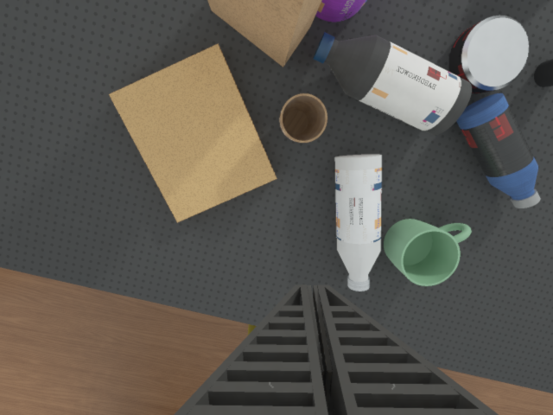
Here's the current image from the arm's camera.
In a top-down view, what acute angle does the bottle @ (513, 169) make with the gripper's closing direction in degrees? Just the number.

54

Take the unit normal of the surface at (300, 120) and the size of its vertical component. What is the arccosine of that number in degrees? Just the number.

0

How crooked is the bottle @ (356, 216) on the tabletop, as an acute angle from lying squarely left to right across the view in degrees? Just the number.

86

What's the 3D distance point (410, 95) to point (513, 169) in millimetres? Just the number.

172

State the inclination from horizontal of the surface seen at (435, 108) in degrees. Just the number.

28

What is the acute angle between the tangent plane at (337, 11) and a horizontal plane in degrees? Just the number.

89

